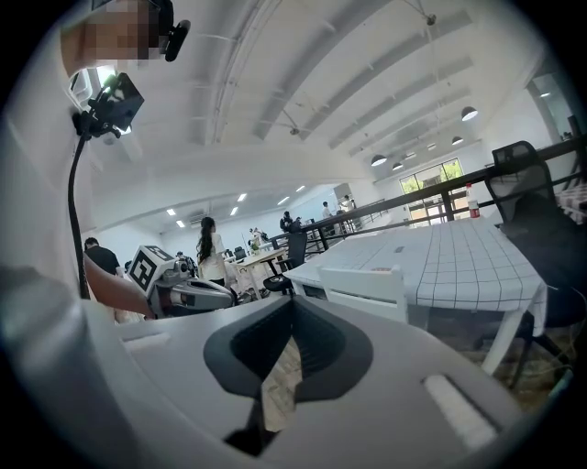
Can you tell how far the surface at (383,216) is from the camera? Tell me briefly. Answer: Maybe 16.2 feet.
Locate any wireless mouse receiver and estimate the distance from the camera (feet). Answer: I can't find the wireless mouse receiver in this picture.
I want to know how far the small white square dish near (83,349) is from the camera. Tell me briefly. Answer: I can't tell, because I don't see any small white square dish.
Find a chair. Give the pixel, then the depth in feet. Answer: (368,289), 1.4 feet
